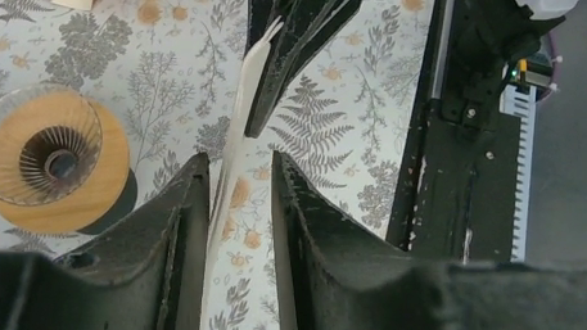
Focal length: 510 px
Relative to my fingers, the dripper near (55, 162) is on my left.
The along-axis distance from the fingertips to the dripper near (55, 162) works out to 6.2 inches.
